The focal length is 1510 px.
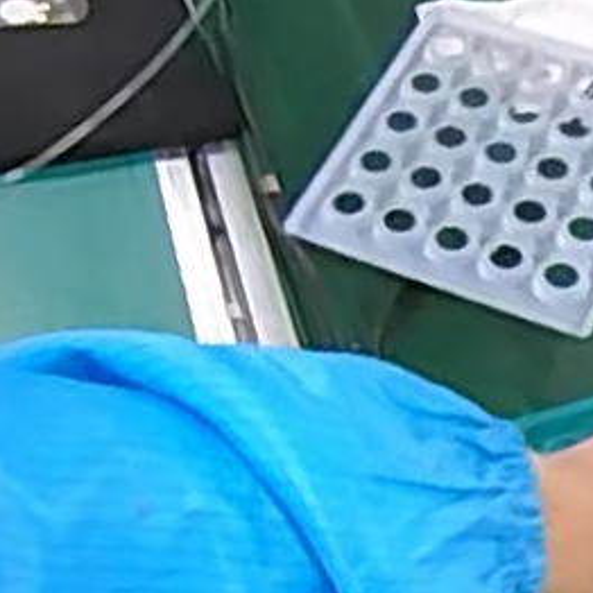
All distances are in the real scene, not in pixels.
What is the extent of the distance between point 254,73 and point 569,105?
176 mm

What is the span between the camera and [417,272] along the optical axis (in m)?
0.634

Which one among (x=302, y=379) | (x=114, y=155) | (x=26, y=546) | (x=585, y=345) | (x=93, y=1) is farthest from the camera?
(x=93, y=1)

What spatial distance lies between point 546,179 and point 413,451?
9.97 inches

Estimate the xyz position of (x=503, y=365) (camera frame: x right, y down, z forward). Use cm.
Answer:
(8.2, 2.7, 61.2)

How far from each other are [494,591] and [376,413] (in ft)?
0.190

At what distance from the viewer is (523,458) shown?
45.9 cm

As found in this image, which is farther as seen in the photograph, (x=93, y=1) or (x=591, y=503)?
(x=93, y=1)

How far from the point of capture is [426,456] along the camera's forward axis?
1.436 feet

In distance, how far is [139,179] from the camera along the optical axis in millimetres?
666

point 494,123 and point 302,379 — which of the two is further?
point 494,123

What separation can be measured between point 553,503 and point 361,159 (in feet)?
0.816

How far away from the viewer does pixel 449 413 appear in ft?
1.498

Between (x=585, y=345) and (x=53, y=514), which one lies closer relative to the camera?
(x=53, y=514)

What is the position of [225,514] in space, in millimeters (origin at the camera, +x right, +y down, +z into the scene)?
(-19, 57, 407)

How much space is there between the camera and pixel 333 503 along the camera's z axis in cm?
41.2

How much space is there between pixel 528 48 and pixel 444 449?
32.9 cm

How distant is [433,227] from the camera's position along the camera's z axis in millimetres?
645

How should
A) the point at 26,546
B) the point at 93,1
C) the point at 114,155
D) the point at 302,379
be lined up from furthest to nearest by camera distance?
the point at 93,1, the point at 114,155, the point at 302,379, the point at 26,546

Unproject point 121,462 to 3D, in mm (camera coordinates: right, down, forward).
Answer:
(-46, 43, 395)

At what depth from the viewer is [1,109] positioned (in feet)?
2.205

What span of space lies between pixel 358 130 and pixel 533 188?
82 mm

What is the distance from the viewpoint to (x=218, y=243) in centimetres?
67.0
